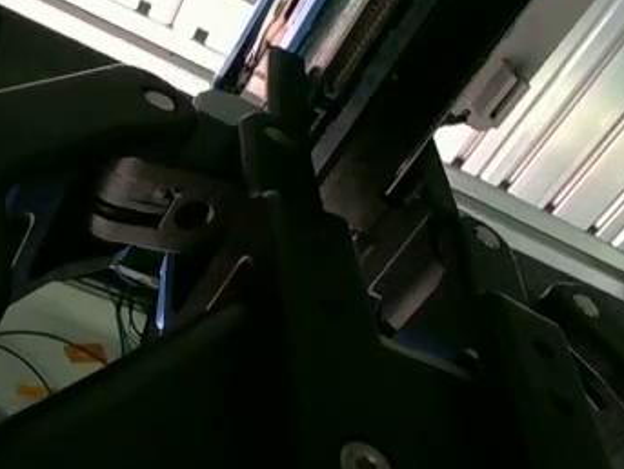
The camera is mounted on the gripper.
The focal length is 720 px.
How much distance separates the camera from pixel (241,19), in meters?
About 0.451 meters
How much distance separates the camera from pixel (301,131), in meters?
About 0.121 meters
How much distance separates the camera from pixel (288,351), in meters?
About 0.077 meters
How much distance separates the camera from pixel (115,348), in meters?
About 1.525 meters
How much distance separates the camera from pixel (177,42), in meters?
About 0.460 meters
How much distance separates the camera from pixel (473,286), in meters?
About 0.113 meters
